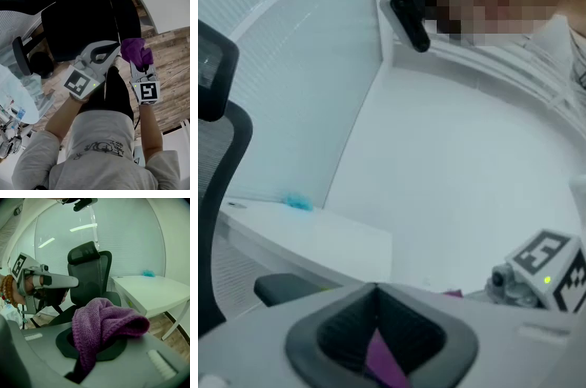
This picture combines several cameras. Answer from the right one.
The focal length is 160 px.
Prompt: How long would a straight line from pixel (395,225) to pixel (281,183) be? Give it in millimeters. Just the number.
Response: 939

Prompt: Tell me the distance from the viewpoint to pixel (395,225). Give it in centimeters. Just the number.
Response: 134

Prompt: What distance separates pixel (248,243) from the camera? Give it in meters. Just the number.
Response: 0.27

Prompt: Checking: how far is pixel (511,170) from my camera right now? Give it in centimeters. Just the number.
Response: 157

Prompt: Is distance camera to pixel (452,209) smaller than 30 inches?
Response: no

